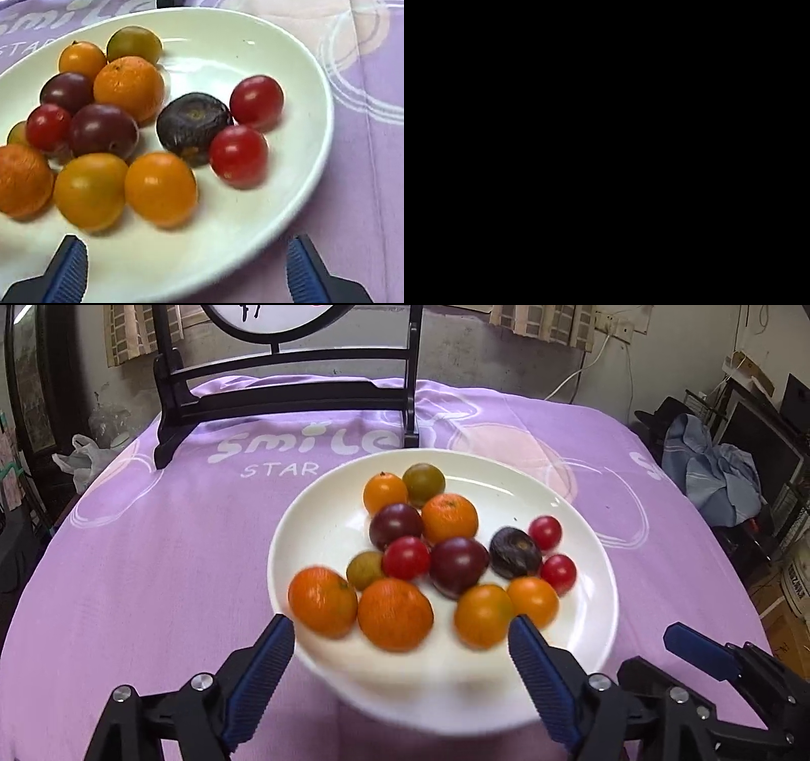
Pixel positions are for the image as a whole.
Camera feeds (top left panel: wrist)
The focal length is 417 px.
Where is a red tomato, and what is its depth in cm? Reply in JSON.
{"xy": [48, 127], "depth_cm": 23.6}
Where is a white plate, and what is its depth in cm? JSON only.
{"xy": [253, 55], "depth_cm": 28.4}
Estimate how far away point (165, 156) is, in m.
0.199
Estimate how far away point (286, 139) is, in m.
0.228
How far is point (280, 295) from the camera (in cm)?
17.6
